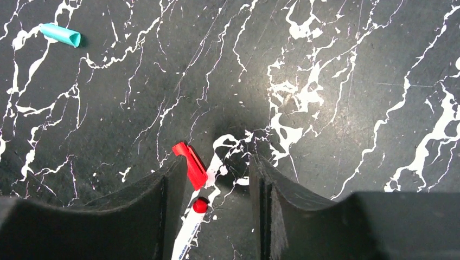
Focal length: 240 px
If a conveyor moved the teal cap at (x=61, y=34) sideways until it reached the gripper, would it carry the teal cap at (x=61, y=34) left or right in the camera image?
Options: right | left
right
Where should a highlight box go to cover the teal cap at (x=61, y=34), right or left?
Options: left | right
left
